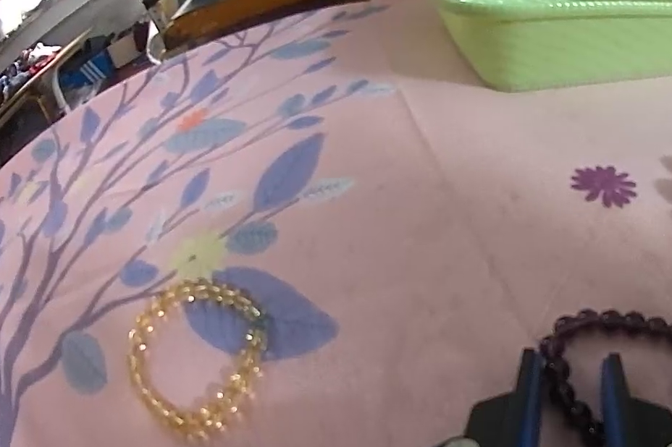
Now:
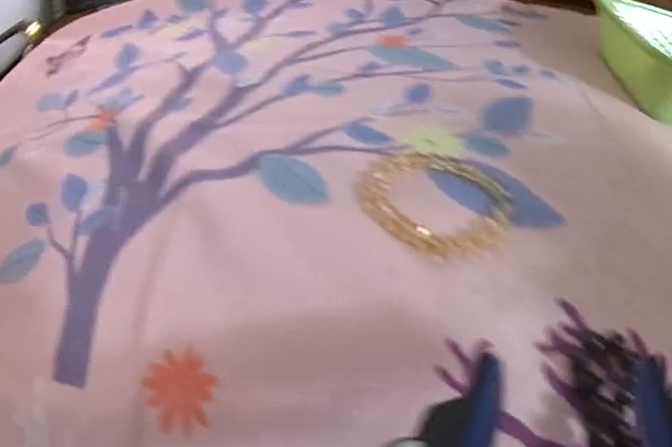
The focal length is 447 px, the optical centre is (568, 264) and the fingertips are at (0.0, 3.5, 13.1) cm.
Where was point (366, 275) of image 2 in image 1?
out of view
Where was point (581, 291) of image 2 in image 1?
out of view
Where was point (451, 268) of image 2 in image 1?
out of view
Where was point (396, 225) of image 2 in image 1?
[151, 402]
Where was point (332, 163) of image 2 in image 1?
[110, 327]
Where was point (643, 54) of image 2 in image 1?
[454, 15]
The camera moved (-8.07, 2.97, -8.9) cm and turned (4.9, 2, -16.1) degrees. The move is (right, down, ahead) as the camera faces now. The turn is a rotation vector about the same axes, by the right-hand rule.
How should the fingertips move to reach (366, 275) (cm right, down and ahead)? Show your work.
Same point in image 1: out of view, so can't triangulate
Estimated depth ≈ 15.8 cm
Right of the camera ≈ -7.7 cm
Down from the camera ≈ 0.4 cm
From the fingertips = (right, down, depth) - fingertips = (-7.7, 0.4, 15.8) - (0.0, 3.5, 13.1) = (-7.7, -3.1, 2.7) cm
Between the fingers? no
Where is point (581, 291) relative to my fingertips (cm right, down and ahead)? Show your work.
Same point in image 1: out of view, so can't triangulate
Estimated depth ≈ 18.8 cm
Right of the camera = (x - centre x) × depth / focal length = (581 - 568) × 18.8 / 447 = 0.5 cm
Down from the camera = (y - centre y) × depth / focal length = (291 - 264) × 18.8 / 447 = 1.1 cm
From the fingertips = (right, down, depth) - fingertips = (0.5, 1.1, 18.8) - (0.0, 3.5, 13.1) = (0.5, -2.4, 5.7) cm
Between the fingers? no
